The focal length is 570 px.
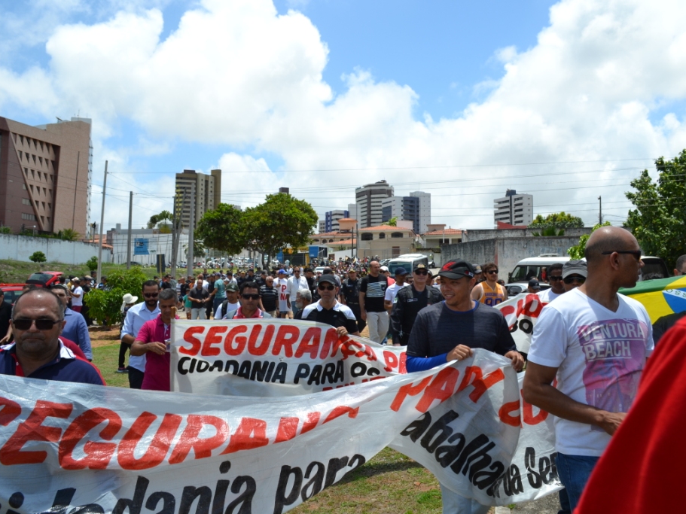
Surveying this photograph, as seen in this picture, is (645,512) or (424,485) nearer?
(645,512)

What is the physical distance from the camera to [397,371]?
5.75 metres

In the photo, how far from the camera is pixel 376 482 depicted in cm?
540

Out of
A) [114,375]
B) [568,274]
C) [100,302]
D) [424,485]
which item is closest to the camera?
[424,485]

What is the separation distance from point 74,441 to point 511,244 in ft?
126

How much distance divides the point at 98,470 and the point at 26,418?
0.47 metres

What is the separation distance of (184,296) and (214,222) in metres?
46.6

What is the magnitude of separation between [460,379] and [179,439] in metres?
1.89

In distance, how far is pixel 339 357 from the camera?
598cm

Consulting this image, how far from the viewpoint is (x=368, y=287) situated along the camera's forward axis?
35.9 feet

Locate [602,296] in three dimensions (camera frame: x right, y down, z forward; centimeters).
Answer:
(126, 19, 282)

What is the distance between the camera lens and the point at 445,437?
3936mm

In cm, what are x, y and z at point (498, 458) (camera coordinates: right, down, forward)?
(106, 138, 394)

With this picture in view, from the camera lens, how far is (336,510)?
4765mm

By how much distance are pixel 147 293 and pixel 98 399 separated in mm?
4124

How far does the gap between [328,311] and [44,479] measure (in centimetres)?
433

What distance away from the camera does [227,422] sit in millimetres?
3386

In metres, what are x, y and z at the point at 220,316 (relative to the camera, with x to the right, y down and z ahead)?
(-1.82, 0.88, 8.47)

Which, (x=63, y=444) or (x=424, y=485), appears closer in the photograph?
(x=63, y=444)

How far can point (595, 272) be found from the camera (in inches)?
112

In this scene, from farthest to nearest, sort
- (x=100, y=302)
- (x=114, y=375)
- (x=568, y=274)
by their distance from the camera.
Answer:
(x=100, y=302) > (x=114, y=375) > (x=568, y=274)

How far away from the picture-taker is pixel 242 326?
19.2 feet

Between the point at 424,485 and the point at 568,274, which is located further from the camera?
the point at 568,274
